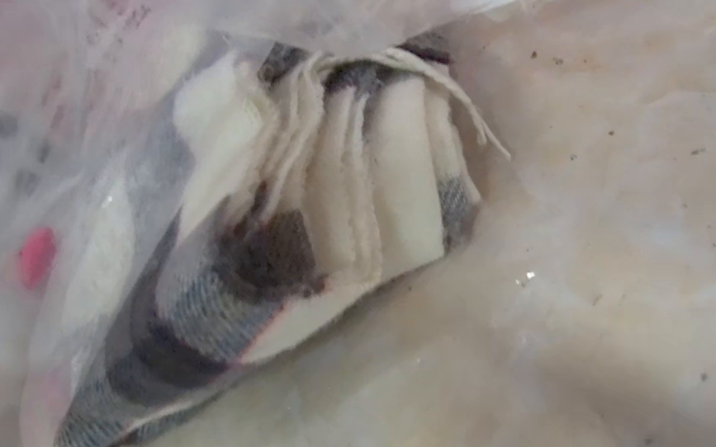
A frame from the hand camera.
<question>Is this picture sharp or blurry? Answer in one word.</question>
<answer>Blurry</answer>
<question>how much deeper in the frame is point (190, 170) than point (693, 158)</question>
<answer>3.8 centimeters.</answer>
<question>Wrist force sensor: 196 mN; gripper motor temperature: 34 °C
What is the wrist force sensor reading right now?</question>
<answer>196 mN</answer>
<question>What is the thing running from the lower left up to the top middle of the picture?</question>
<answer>It is a folded piece of plaid fabric that looks like a scarf.</answer>
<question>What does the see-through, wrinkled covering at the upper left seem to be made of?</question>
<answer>Thin clear plastic</answer>
